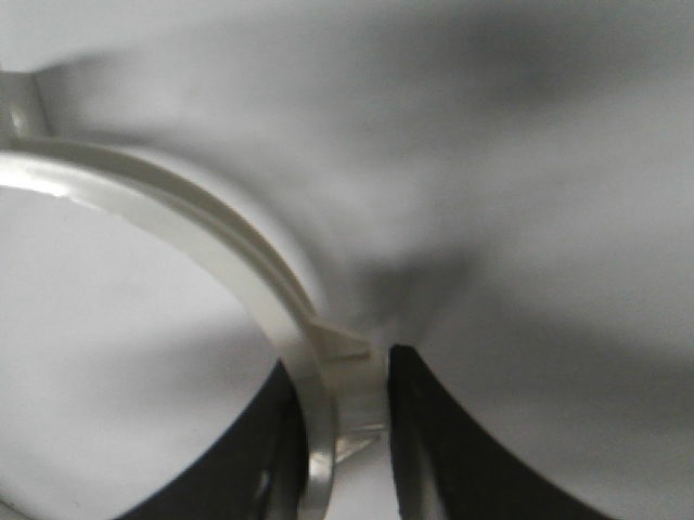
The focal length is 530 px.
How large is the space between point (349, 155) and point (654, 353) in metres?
0.088

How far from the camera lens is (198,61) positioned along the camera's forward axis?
0.390 feet

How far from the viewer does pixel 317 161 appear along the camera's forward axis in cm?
12.3

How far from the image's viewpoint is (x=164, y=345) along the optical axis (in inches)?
5.33

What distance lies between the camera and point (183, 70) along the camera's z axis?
0.120 m

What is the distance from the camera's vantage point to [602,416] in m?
0.135

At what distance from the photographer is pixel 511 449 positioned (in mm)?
139

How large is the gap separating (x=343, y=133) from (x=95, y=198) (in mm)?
55

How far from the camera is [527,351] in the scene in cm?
13.2

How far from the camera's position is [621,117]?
11.9 centimetres

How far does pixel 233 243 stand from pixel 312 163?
1.44 inches

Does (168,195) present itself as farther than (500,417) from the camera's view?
No

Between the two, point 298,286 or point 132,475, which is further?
point 132,475

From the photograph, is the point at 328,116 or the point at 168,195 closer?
the point at 168,195

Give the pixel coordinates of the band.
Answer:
[326,369]

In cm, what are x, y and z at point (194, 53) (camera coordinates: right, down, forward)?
(-3.3, -4.3, 11.9)

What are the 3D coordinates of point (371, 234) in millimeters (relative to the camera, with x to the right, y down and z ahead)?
(7, -3, 127)

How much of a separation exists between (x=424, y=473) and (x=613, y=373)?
0.082 m
